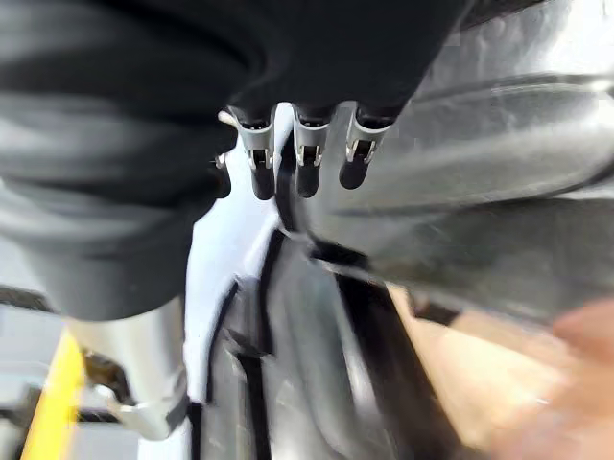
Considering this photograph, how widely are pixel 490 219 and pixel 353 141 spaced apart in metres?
0.094

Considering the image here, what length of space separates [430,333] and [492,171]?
100 millimetres

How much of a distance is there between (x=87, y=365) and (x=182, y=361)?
0.023 metres

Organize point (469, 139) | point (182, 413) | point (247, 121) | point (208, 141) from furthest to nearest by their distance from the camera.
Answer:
point (469, 139), point (247, 121), point (182, 413), point (208, 141)

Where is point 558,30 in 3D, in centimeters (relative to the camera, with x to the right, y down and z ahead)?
(14.2, -11.4, 15.9)

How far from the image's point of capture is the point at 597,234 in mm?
135

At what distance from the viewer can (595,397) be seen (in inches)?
4.77

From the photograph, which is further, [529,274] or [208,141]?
[529,274]

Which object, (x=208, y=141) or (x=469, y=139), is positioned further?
(x=469, y=139)

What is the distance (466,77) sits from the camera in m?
0.188

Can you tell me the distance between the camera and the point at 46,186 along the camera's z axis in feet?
0.163

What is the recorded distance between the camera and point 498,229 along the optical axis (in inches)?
6.50

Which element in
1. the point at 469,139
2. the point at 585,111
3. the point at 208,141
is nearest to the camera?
the point at 208,141

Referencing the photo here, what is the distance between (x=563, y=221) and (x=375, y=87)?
132 mm

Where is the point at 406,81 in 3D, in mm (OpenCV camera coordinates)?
(29, -42, 78)

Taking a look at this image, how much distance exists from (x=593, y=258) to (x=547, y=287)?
0.022m

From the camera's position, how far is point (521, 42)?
0.170 metres

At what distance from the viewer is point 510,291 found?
15.4 cm

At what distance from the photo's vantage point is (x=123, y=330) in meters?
0.068

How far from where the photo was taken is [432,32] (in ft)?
0.203

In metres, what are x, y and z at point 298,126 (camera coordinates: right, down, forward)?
(0.003, -0.054, 0.139)

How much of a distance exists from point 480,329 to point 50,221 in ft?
0.605

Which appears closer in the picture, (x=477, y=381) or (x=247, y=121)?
(x=247, y=121)
